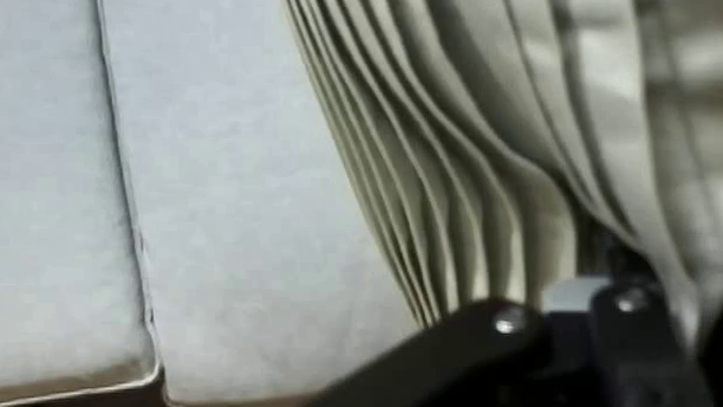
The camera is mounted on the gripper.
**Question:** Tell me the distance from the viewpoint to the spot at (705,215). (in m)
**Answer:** Around 0.127 meters

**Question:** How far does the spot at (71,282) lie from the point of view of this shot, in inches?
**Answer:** Around 28.2 inches

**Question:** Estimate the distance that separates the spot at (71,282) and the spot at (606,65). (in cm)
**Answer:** Around 65.1 centimeters

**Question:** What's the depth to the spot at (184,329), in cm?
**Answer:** Around 68.6 centimeters

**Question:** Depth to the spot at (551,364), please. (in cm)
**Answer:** Around 11.9 centimeters

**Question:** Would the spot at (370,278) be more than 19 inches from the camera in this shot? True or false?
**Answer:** True

